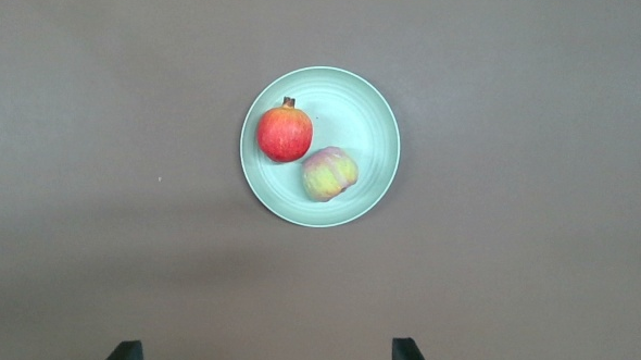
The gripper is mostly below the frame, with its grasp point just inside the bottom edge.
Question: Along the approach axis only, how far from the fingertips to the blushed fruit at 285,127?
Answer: Around 39.4 cm

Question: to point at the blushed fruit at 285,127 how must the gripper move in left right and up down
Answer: Right: 0.1 cm / up: 10.1 cm

